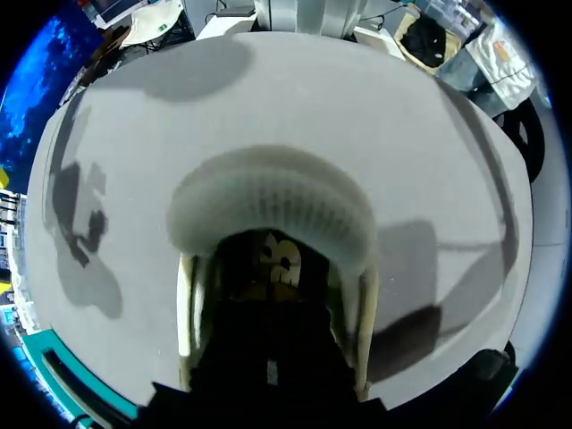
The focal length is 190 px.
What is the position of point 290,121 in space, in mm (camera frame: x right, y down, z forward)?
(9, -82, 155)

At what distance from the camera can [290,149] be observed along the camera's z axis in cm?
15.2

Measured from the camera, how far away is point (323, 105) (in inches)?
6.19

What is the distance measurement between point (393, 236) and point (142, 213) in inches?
9.14

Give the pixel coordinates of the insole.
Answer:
(268,183)

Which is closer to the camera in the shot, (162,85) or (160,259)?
(160,259)

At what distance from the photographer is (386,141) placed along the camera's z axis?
154mm

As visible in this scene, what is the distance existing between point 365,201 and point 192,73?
238 mm

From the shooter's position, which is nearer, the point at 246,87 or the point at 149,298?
the point at 149,298

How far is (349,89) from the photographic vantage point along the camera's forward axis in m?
0.16

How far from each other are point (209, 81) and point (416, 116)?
0.24 meters

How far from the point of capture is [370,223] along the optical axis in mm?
145

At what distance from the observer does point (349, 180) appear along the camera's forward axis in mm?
148

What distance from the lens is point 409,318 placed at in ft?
0.45

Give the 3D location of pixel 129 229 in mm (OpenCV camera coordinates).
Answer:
(-150, 15, 145)

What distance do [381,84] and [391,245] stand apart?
0.605 feet

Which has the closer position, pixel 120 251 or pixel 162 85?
pixel 120 251

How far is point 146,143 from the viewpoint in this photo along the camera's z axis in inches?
6.06
